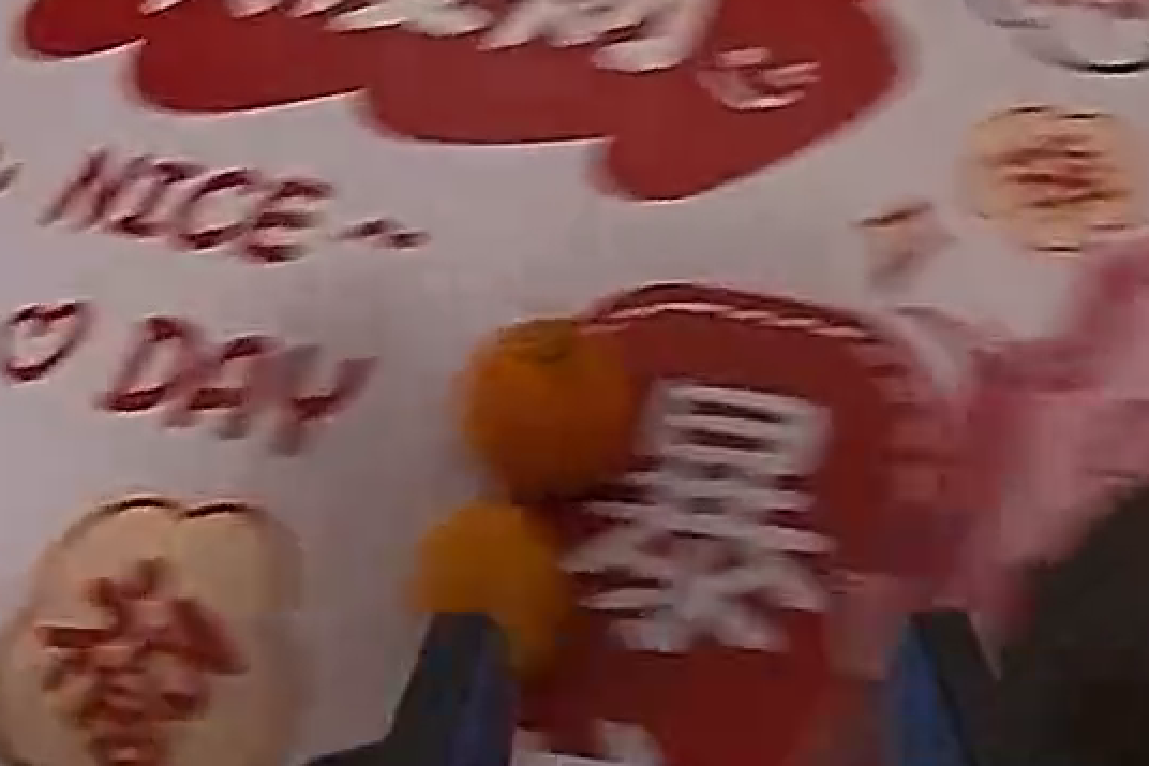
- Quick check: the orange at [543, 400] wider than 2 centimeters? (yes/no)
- Yes
